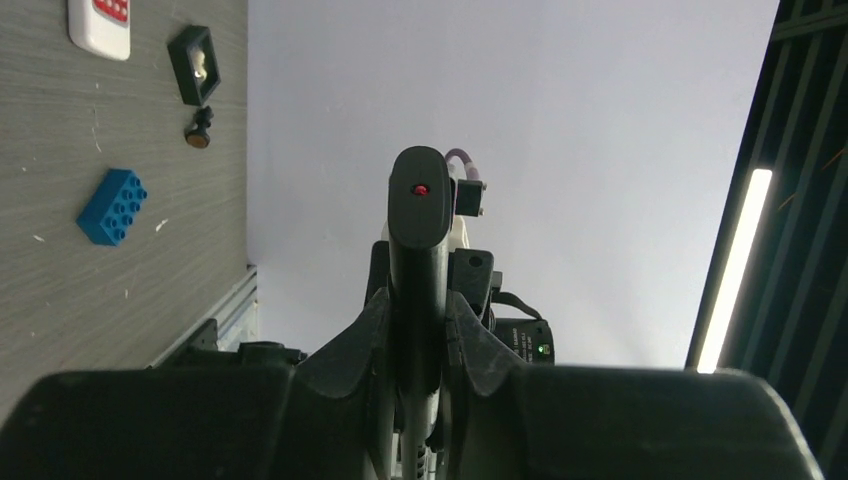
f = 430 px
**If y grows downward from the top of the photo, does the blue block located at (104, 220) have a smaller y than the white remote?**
no

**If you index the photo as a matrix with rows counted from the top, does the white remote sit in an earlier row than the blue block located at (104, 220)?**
yes

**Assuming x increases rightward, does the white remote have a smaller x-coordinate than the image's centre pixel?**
yes

